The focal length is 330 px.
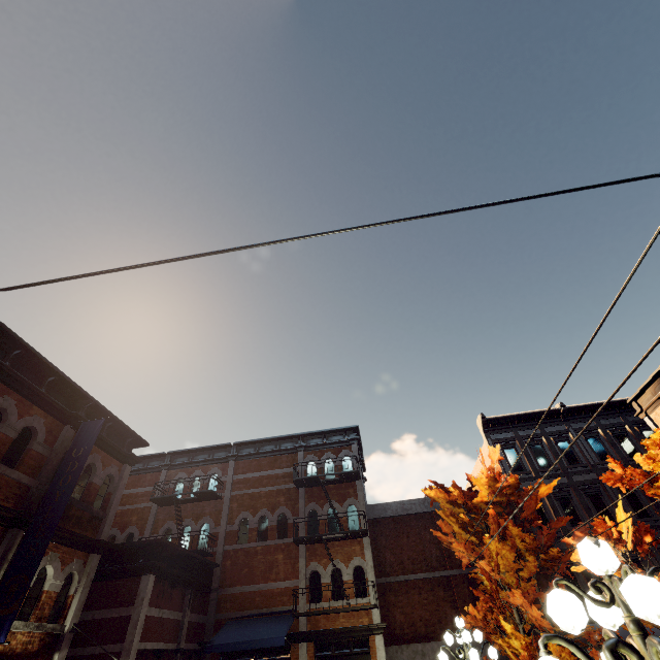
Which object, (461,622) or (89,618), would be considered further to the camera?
(89,618)

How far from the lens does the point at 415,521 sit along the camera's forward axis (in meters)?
17.7

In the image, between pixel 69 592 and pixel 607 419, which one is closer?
pixel 69 592

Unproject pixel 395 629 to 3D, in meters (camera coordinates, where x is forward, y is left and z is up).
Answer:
(14.85, -2.95, -13.48)

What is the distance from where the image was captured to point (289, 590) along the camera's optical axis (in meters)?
14.4

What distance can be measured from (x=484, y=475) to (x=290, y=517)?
1004cm

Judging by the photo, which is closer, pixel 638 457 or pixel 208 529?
pixel 638 457

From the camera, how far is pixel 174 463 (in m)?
19.2

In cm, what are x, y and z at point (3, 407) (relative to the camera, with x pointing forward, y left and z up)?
(845, 835, -199)

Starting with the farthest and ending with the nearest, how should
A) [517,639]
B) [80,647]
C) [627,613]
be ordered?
[80,647]
[517,639]
[627,613]

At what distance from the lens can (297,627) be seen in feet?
44.3

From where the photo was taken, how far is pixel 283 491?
56.9 ft

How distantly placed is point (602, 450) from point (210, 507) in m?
22.7

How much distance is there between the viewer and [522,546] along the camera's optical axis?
32.6ft

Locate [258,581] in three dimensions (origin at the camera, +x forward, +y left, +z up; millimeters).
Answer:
(14805, 3215, -11265)

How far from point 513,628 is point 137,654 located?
11.0 metres

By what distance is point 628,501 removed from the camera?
17703mm

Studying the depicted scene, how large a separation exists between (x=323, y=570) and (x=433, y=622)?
5511mm

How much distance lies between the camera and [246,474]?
18234mm

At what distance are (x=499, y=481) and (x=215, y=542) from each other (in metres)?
13.6

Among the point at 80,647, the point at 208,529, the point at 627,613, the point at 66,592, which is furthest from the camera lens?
the point at 208,529

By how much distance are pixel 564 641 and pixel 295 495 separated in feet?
54.2

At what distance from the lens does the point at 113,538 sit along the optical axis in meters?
17.1
